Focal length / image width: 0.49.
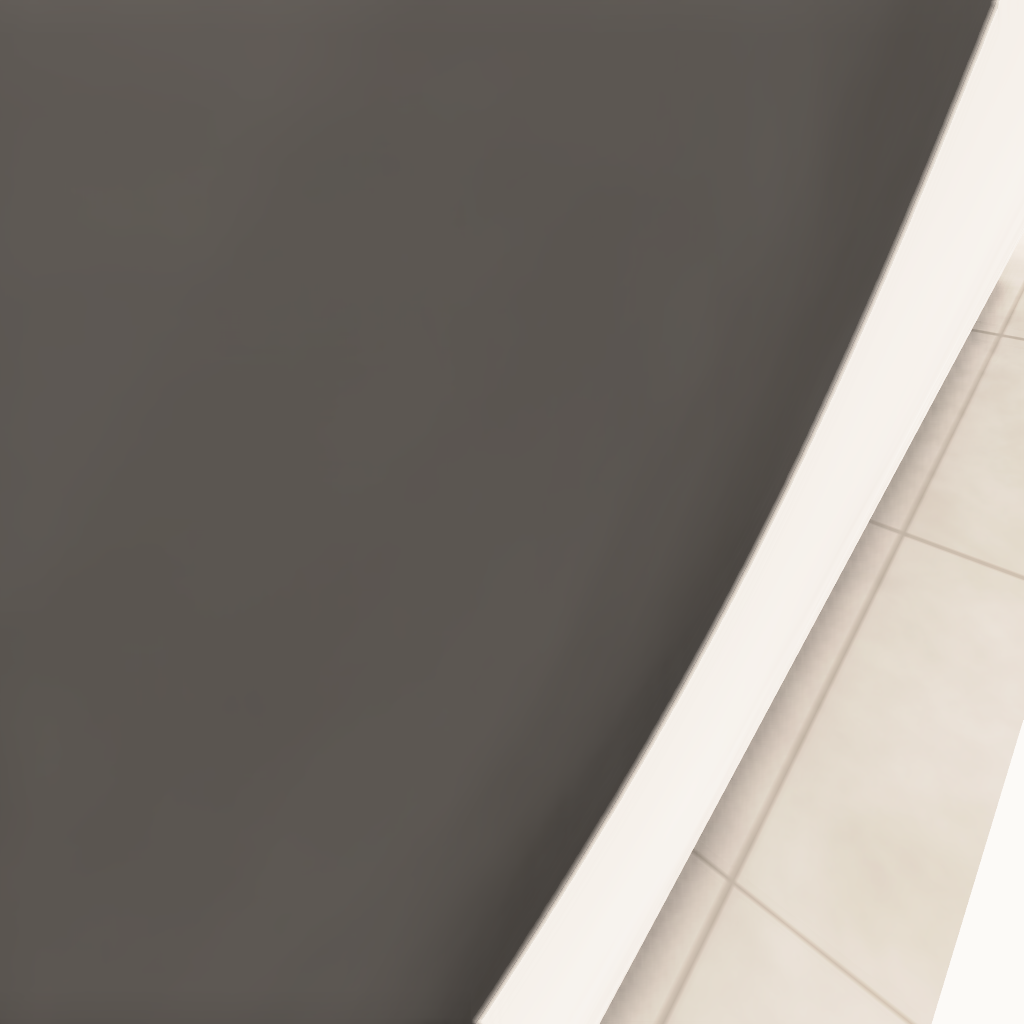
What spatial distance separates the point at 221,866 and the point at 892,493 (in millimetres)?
1068

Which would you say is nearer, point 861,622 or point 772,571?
point 772,571

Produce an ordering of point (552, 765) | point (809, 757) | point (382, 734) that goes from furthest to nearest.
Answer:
point (809, 757)
point (552, 765)
point (382, 734)

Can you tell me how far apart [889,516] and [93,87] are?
1068 millimetres

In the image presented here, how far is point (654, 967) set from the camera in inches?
23.24

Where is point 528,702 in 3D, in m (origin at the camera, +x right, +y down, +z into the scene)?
(0.009, 0.106, 0.291)

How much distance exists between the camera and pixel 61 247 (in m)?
0.07

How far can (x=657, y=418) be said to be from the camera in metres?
0.27

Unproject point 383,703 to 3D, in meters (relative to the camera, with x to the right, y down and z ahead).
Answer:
(-0.045, 0.067, 0.183)

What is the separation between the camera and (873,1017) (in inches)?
21.05

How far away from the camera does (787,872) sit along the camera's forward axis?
24.38 inches

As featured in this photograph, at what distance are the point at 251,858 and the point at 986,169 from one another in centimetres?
21.2

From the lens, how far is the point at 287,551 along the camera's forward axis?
12.6 centimetres

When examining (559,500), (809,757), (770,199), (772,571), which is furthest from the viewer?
(809,757)

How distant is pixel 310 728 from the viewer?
0.522ft

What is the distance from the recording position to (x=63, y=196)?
73 mm

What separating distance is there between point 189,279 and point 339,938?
0.885 feet

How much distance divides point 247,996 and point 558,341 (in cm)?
26.2

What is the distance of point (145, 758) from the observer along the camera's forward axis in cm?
11.9

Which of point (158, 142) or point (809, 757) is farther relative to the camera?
point (809, 757)

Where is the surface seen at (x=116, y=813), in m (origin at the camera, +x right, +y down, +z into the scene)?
(-0.090, 0.069, 0.120)

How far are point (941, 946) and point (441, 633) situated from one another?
0.73m

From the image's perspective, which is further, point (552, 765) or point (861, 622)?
point (861, 622)
